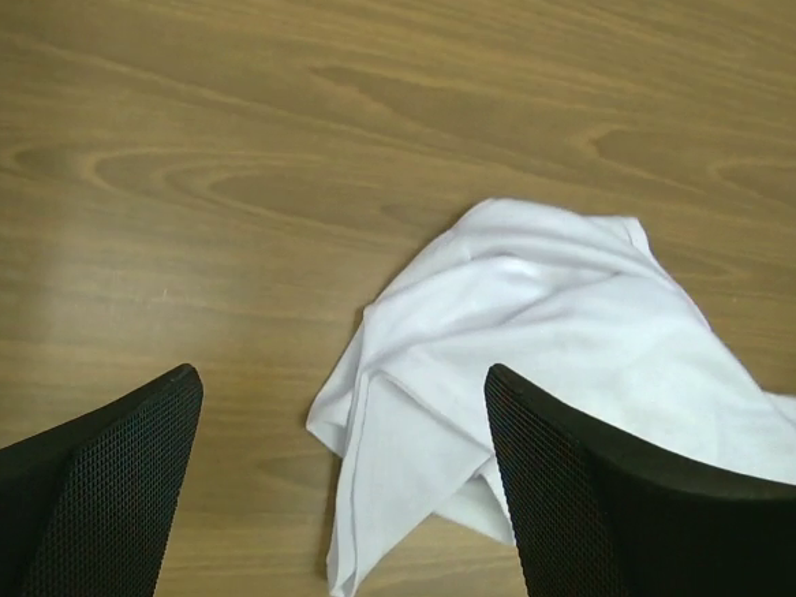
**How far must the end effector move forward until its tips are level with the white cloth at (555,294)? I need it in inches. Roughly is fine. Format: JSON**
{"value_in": 5}

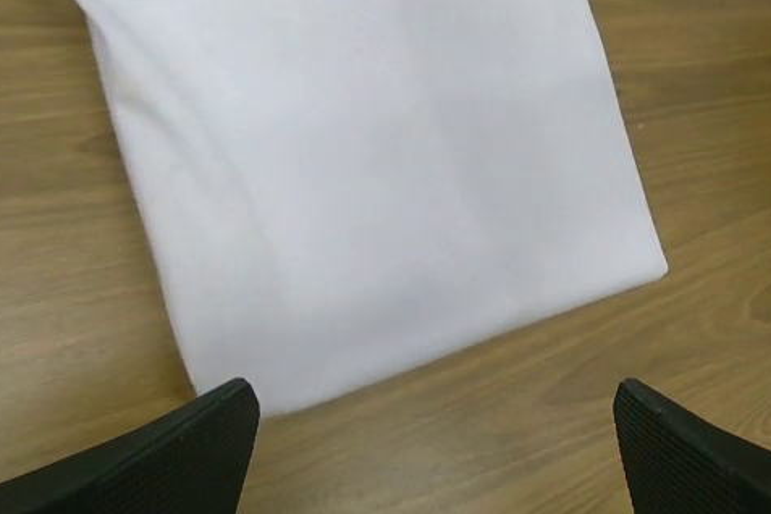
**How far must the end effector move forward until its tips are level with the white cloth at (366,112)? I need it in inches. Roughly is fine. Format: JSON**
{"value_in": 6}

